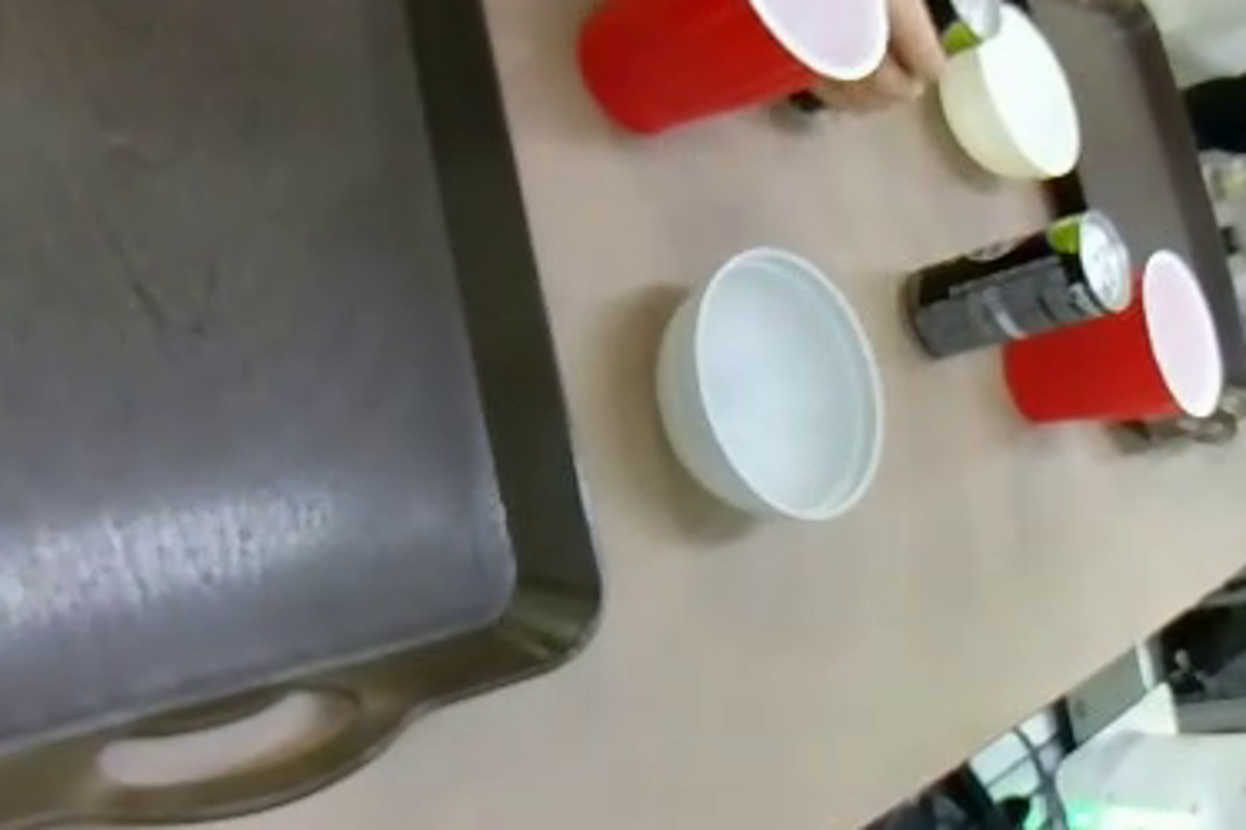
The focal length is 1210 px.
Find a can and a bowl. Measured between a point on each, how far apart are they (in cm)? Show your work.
Can: at (1047, 281), depth ≈ 55.8 cm
Bowl: at (764, 358), depth ≈ 53.2 cm
Gap in the image plane ≈ 14.2 cm
Depth gap = 55.8 − 53.2 = 2.6 cm
Total distance = √(gap in the image plane² + depth gap²) = √(14.2² + 2.6²) = 14.4 cm
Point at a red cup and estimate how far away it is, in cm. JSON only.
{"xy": [757, 1], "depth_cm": 41.7}
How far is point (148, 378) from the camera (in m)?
0.338
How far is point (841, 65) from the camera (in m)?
0.445
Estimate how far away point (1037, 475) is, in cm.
73.7
